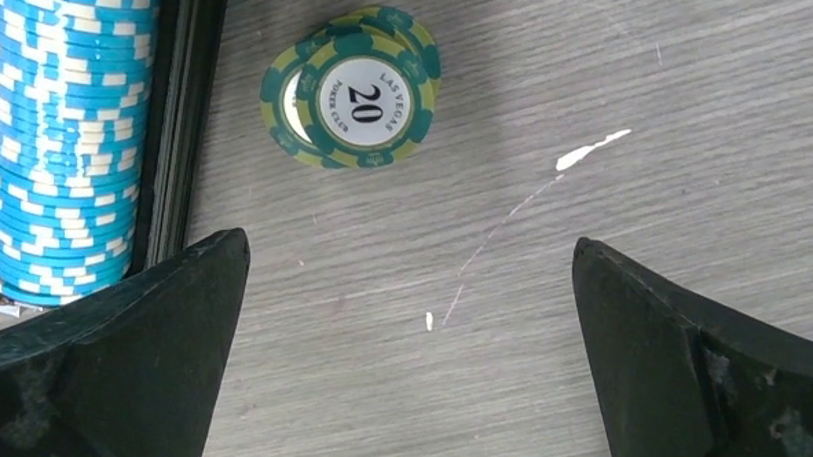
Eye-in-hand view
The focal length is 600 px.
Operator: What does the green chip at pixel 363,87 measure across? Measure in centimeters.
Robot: 3.9 cm.
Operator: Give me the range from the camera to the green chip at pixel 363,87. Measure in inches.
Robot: 6.7 in.
